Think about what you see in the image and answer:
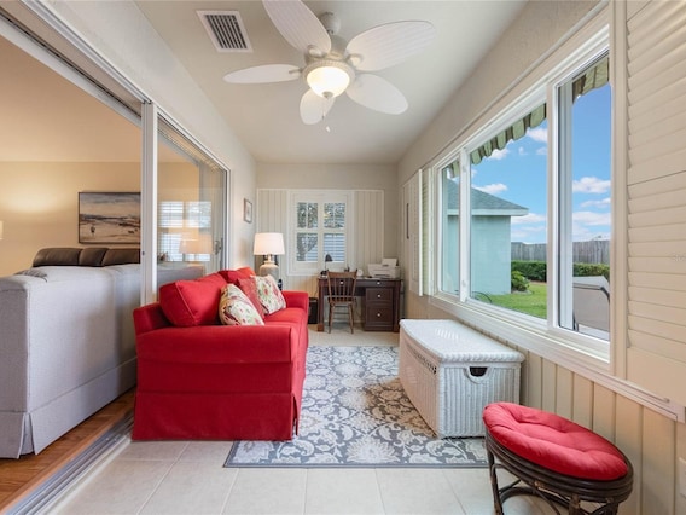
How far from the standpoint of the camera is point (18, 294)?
1379 millimetres

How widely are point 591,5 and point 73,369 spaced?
3.02 m

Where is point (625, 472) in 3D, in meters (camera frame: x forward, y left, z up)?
(1.02, -0.87, -0.66)

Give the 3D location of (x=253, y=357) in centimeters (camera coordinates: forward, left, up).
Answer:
(167, 49, -54)

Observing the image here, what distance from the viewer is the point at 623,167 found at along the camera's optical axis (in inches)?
42.5

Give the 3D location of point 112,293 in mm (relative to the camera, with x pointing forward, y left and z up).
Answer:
(1997, 1535, -237)

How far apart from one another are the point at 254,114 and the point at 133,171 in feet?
8.29

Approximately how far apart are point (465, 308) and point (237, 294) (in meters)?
1.81

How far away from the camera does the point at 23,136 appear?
340 cm

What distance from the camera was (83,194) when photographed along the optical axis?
428 centimetres

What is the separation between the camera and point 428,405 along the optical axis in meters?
1.93

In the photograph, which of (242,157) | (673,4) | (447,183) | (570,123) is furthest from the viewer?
(242,157)

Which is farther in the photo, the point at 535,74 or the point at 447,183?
the point at 447,183

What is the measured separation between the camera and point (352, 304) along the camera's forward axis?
436 centimetres

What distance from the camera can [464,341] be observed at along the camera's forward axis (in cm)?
204

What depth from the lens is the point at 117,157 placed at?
4211 millimetres

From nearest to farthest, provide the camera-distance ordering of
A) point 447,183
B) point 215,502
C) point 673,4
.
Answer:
point 673,4
point 215,502
point 447,183

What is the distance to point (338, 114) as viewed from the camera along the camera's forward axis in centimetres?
315

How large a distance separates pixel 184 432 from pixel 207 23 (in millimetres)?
2371

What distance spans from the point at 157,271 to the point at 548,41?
267cm

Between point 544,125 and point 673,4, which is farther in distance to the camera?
point 544,125

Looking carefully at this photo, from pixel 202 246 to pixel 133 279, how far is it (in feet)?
2.74

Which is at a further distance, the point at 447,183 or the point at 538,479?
the point at 447,183
